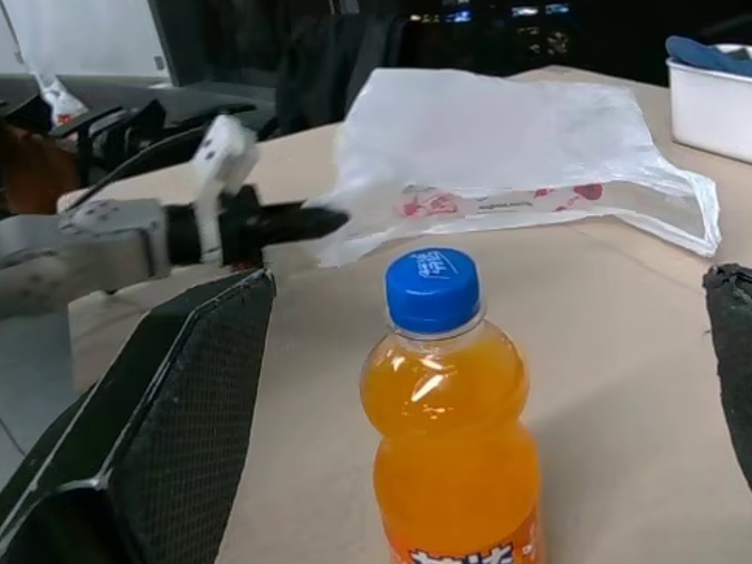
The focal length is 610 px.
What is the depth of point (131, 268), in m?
0.40
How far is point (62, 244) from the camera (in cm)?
37.3
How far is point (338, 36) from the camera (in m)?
1.05
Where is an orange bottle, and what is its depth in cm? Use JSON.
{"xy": [447, 440], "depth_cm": 18.4}
